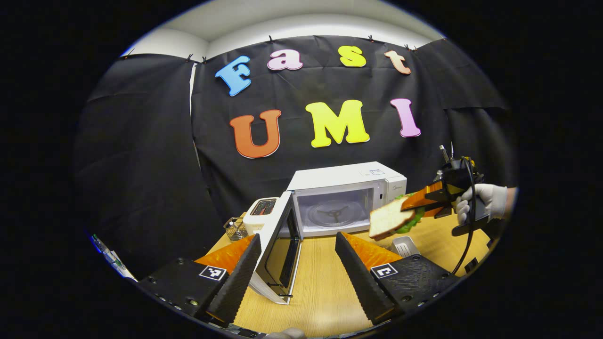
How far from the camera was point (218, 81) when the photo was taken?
2.279 ft

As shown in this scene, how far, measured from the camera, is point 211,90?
0.700m

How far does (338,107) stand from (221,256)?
2.871ft

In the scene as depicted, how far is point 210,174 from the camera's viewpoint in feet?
2.572

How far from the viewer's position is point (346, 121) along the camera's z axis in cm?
77.5

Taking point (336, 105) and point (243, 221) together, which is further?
point (336, 105)

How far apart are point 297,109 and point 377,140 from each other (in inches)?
19.57

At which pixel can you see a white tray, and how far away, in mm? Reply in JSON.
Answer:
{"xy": [403, 245], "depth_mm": 355}

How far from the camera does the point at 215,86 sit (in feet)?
2.290

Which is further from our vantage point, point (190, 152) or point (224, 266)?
point (190, 152)

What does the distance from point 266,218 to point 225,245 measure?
0.271 metres

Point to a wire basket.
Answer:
[232,228]

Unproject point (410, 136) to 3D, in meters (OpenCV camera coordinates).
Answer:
(0.682, -0.249, 0.727)

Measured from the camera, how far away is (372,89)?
71.1 centimetres

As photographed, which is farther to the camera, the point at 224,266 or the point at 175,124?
the point at 175,124

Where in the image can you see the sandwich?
[388, 219]

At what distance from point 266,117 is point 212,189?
575mm

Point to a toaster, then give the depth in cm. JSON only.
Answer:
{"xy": [261, 212], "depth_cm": 48.8}

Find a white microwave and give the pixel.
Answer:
(346, 190)

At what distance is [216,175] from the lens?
2.596 ft

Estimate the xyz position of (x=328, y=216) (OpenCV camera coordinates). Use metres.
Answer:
(0.113, 0.205, 0.579)

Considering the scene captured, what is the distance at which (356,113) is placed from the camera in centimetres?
76.1
